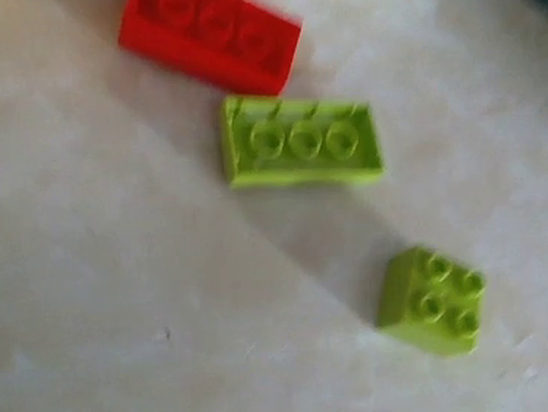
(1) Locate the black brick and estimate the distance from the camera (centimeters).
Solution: The camera can't see the black brick from here.
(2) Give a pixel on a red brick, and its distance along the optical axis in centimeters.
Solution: (210, 46), 22 cm
